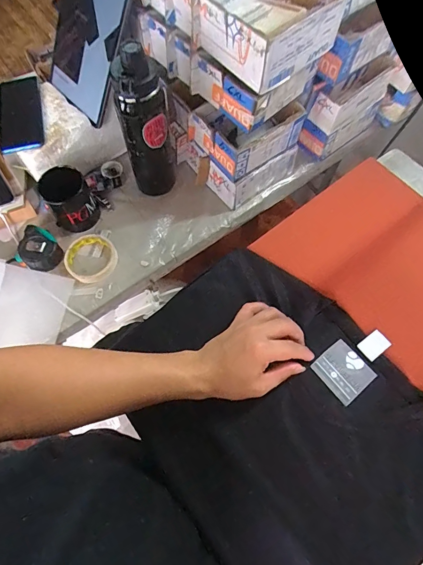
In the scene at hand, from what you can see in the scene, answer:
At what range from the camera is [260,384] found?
426 millimetres

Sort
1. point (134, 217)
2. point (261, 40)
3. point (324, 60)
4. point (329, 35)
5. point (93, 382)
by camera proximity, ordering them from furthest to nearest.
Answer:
point (134, 217), point (324, 60), point (329, 35), point (261, 40), point (93, 382)

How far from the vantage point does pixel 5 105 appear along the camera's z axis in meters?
0.712

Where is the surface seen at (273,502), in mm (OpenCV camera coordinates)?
(75, 265, 444)

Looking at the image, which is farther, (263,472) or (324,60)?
(324,60)

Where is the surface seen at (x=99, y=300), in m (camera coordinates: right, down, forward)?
(-0.206, 0.033, 0.673)

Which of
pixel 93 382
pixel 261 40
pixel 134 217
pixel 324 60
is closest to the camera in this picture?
pixel 93 382

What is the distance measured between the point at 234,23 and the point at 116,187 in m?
0.391

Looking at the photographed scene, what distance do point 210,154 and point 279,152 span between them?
0.128 metres

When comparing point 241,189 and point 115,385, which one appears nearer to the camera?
point 115,385

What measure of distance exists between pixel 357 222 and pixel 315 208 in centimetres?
6.6

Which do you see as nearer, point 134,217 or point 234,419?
point 234,419

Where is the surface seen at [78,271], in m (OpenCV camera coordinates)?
(-0.256, -0.022, 0.702)

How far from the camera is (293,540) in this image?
16.82 inches

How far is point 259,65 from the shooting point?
48.7 centimetres

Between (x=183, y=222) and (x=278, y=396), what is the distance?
40.4 cm

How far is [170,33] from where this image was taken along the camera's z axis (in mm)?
582

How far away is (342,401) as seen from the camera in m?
0.457

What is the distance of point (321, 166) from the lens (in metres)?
0.808

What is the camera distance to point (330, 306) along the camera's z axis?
1.668 ft

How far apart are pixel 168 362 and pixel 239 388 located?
86 millimetres

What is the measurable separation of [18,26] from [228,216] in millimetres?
895

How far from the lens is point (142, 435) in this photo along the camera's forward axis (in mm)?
438
